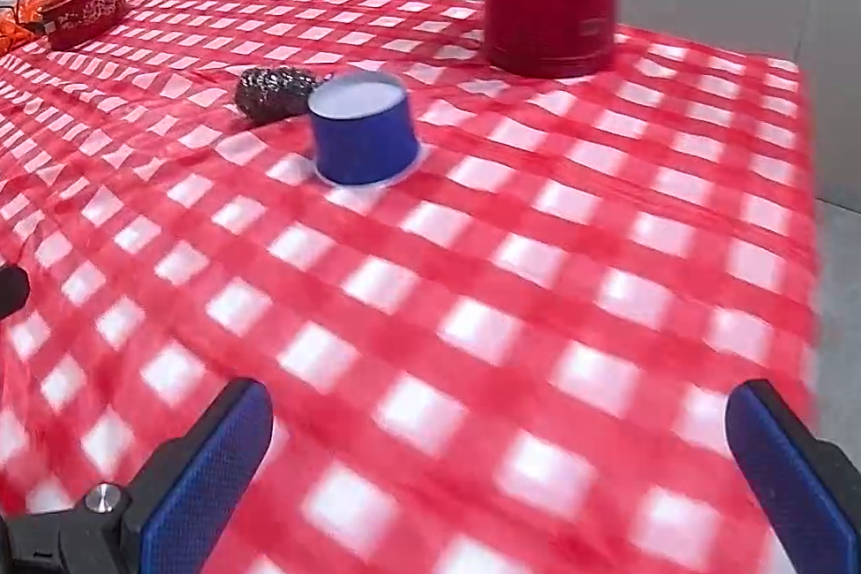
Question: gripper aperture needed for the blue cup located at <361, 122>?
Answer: Around 7 cm.

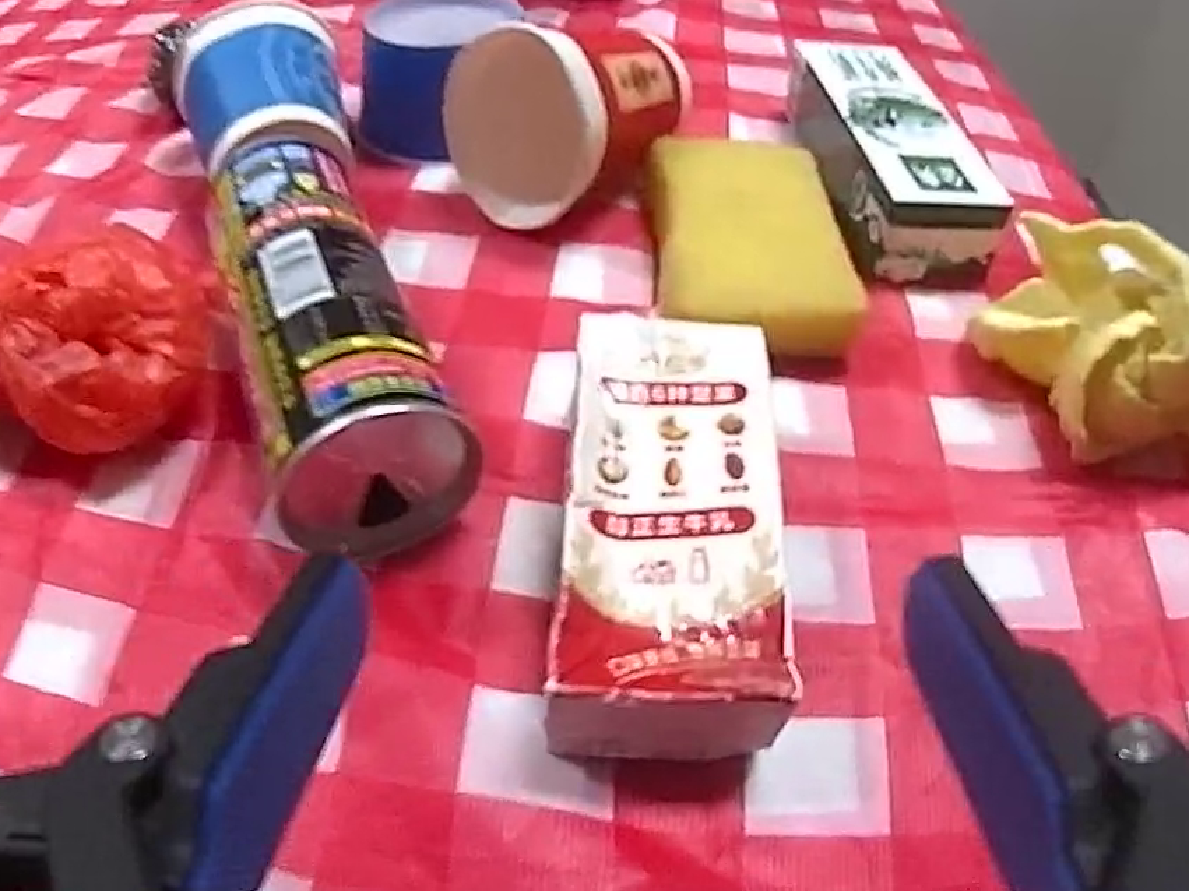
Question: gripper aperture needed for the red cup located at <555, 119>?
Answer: Around 10 cm.

